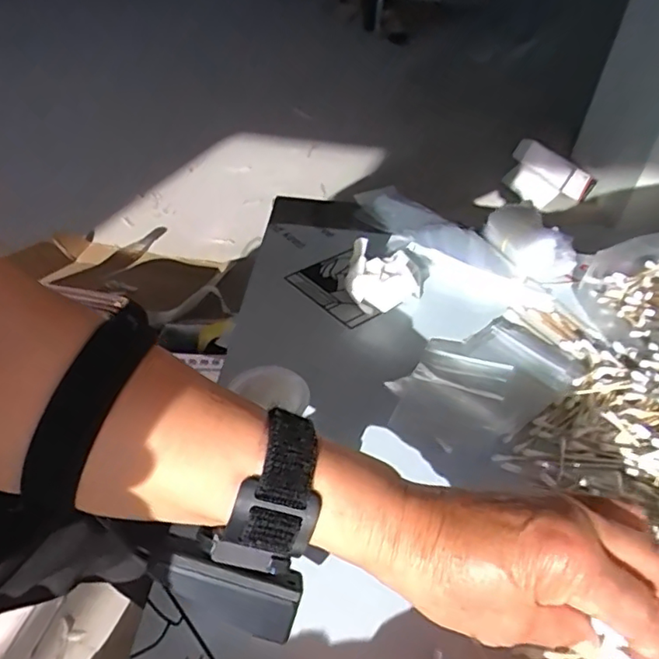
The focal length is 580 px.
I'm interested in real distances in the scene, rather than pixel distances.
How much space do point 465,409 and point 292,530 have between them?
0.21 metres

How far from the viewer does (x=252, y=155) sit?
1.71 meters

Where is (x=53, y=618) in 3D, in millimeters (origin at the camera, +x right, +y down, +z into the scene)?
(-346, 361, 729)

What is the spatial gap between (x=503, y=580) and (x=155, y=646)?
0.18 metres

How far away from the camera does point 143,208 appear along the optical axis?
1.50m

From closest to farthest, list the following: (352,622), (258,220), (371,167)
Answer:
(352,622) < (258,220) < (371,167)

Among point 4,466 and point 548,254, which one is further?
point 548,254

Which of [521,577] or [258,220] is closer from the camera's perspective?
[521,577]

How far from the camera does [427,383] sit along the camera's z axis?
429 mm

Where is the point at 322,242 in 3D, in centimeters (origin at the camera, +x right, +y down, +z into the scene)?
(-0.7, -8.9, 60.1)

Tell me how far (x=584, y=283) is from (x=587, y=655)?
1.092 ft

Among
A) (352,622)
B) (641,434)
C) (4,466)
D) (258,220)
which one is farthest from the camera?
(258,220)

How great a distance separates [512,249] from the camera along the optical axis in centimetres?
54.7

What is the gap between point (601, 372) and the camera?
43.8cm

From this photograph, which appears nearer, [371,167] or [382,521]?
[382,521]

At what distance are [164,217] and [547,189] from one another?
1.05 m

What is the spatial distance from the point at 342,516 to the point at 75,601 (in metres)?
0.65

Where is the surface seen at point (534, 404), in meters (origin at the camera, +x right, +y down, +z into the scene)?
(0.148, 0.054, 0.421)

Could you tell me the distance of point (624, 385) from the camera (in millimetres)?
422

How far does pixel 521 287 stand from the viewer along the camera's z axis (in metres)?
0.52

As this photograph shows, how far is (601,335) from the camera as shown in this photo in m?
0.49

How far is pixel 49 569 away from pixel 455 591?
247mm

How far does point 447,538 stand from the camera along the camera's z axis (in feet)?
0.80
